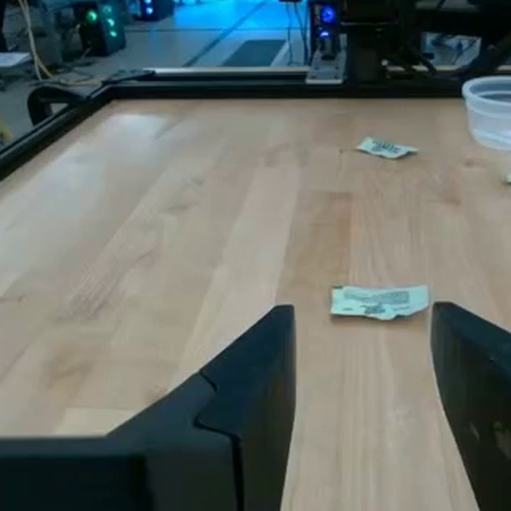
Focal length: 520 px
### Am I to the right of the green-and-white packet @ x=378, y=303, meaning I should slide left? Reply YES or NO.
NO

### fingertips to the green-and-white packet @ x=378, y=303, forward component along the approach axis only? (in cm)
Around 19.5 cm forward.

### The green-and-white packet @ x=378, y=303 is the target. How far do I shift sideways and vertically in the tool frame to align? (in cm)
You'd move 3.0 cm right and 9.9 cm down.

